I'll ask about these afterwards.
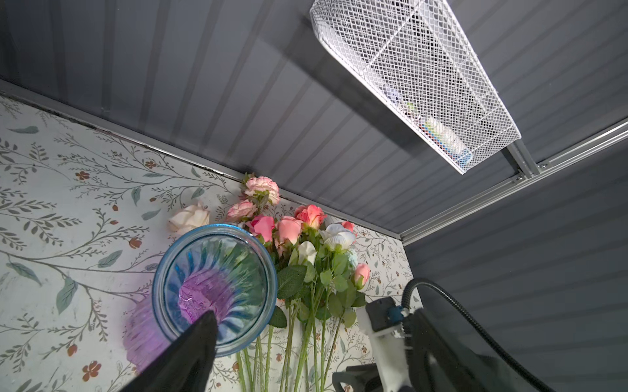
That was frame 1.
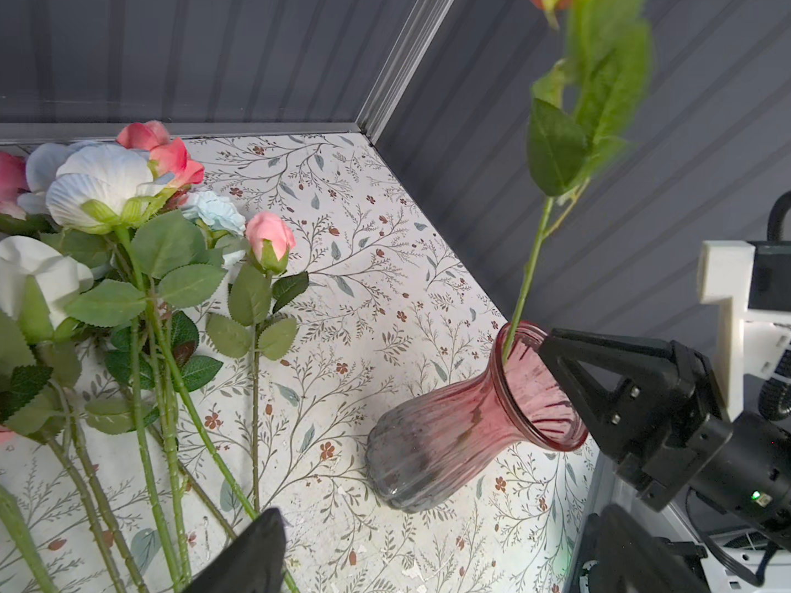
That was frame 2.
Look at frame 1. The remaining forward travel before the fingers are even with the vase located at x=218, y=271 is 11cm.
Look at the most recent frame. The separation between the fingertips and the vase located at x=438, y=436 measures 22cm.
